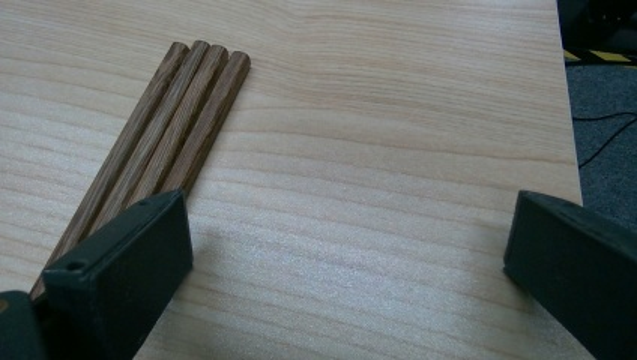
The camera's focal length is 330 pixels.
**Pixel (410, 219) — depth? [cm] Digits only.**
10

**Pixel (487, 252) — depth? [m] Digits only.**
0.10

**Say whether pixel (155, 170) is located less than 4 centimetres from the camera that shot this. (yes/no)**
No.

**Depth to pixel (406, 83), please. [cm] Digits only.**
13

